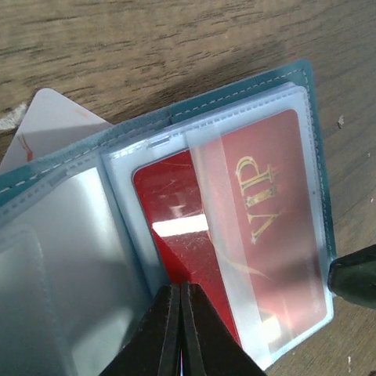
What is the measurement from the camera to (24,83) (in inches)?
2.79

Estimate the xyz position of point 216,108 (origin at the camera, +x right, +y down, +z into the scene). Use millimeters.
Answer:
(8, -22, 87)

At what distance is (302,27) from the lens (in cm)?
12.7

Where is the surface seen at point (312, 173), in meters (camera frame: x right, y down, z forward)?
(0.042, -0.005, 0.104)

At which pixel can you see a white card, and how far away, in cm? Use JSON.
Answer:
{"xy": [43, 126], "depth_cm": 7.4}

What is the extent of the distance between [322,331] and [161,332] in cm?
13.5

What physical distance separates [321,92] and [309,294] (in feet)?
0.286

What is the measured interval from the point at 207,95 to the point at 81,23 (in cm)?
4.0

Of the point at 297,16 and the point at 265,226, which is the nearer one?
the point at 265,226

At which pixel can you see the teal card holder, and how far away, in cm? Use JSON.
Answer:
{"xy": [301, 78], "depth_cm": 11.1}

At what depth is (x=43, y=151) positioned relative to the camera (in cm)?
7.5

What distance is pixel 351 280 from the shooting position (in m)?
0.113

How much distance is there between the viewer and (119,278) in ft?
0.276

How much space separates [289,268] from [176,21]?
0.292ft

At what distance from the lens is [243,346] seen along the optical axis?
0.105m

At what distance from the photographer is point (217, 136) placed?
0.279 feet

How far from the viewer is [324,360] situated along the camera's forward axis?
0.169 m

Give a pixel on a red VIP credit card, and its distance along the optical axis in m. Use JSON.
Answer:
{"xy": [269, 236], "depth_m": 0.101}

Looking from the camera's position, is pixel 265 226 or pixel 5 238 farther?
pixel 265 226

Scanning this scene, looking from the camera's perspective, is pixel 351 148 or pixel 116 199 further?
pixel 351 148
